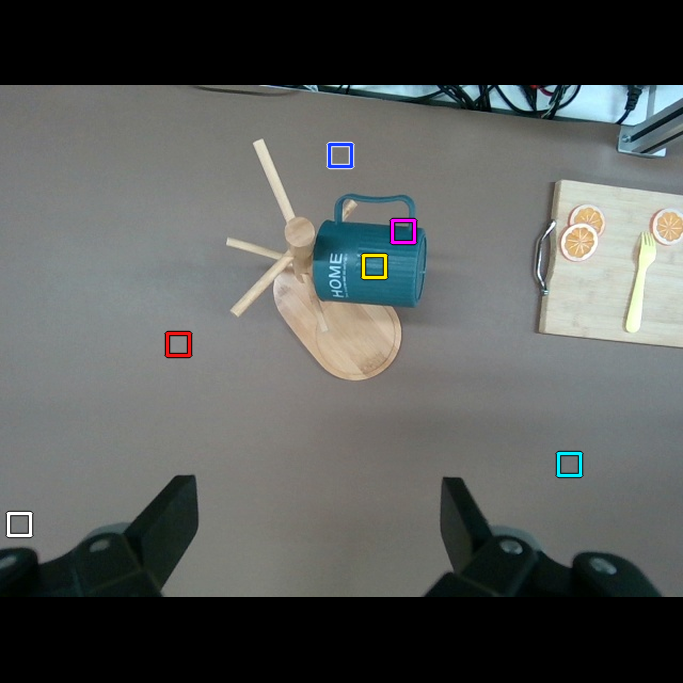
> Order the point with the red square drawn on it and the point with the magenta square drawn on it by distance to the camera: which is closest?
the point with the magenta square drawn on it
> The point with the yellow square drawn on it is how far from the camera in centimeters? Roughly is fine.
38 cm
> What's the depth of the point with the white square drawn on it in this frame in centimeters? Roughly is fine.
60 cm
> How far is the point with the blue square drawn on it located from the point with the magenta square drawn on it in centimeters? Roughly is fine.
30 cm
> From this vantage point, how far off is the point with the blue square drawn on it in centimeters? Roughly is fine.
62 cm
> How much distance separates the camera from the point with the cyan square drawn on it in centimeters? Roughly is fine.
67 cm
